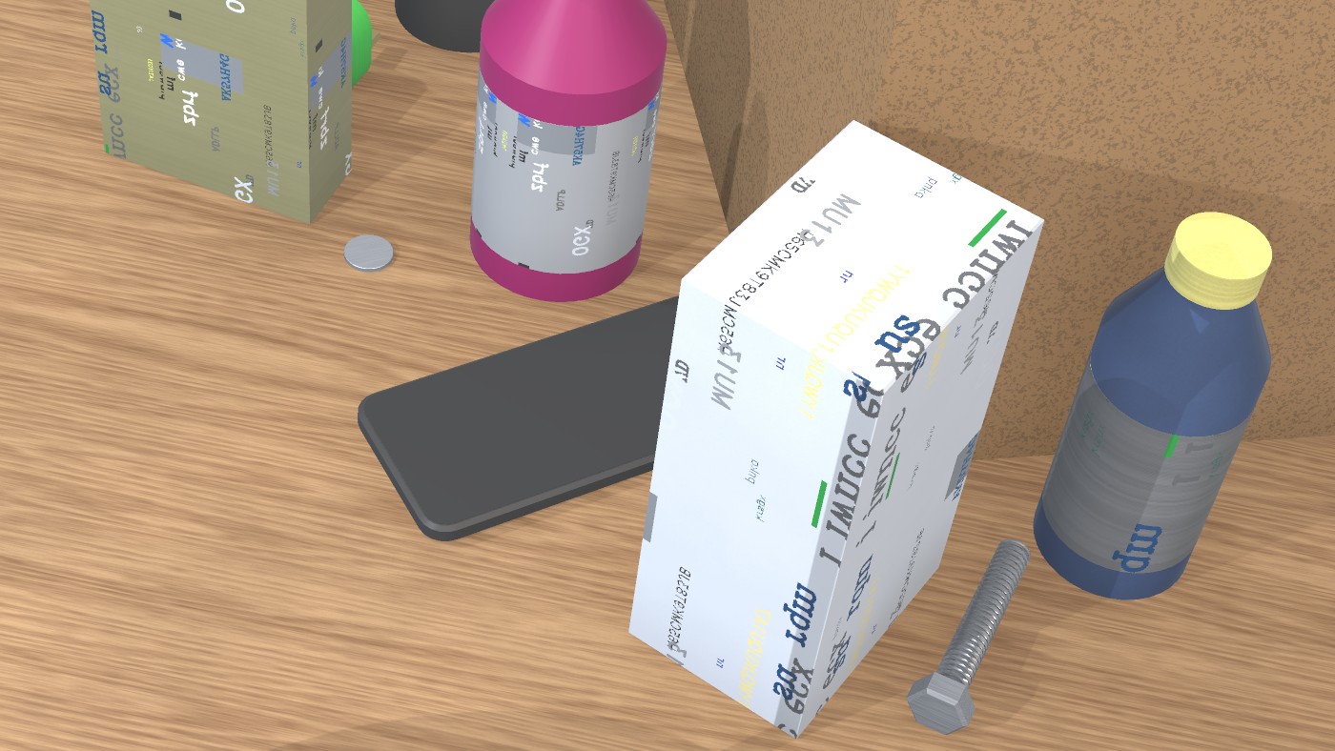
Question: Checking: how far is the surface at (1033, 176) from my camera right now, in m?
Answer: Estimated at 0.717 meters.

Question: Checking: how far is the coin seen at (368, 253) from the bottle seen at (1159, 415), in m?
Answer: Somewhere around 0.308 meters.

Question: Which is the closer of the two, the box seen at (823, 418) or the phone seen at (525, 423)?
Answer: The closer one is the box.

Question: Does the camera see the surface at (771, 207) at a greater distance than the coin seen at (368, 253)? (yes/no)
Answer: no

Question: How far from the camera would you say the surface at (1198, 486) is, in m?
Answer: 0.741 meters or so.

